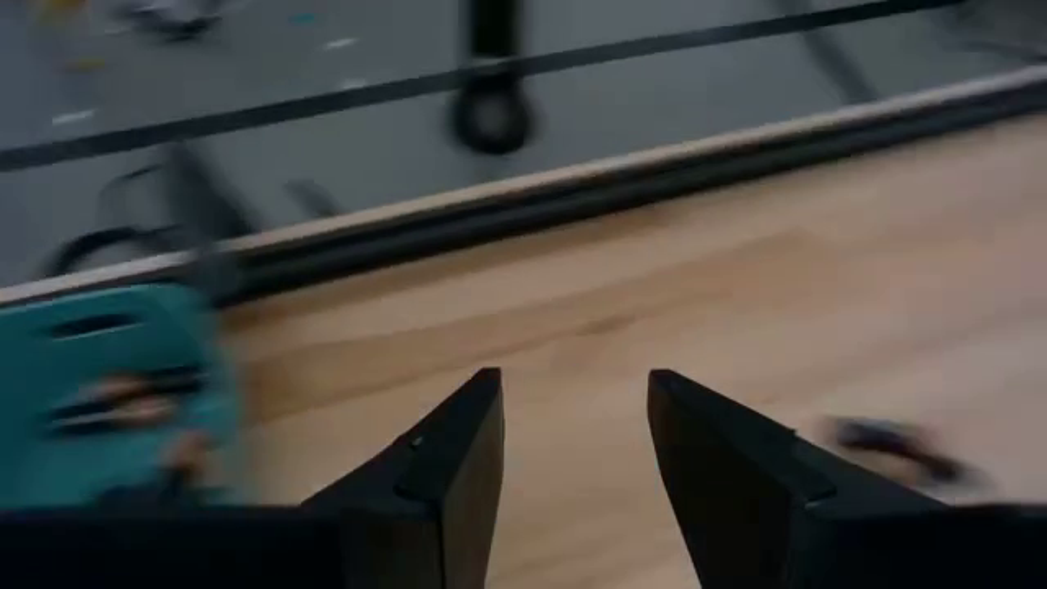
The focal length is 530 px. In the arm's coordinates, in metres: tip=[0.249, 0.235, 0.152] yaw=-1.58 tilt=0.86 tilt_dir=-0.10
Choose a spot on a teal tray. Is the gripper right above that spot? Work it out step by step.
Teal tray: at (77, 337)
Where the gripper would land: (515, 501)
Error right in the picture ≈ -0.190 m
Error up in the picture ≈ 0.057 m
Picture right, in the arm's axes = (cos(yaw), sin(yaw)) = (cos(-1.58), sin(-1.58)) = (-0.009, -1.000)
Picture up, in the arm's axes = (-sin(yaw), cos(yaw)) = (1.000, -0.009)
Move = error right × picture right + error up × picture up = -0.190 × (-0.009, -1.000) + 0.057 × (1.000, -0.009) = (0.059, 0.189) m
Target = tip + move = (0.249, 0.235) + (0.059, 0.189) = (0.308, 0.424) m
Length of the move = √(0.059² + 0.189²) = 0.198 m
Lined up (within 0.02 m)? 0.198 ≥ 0.02, so no
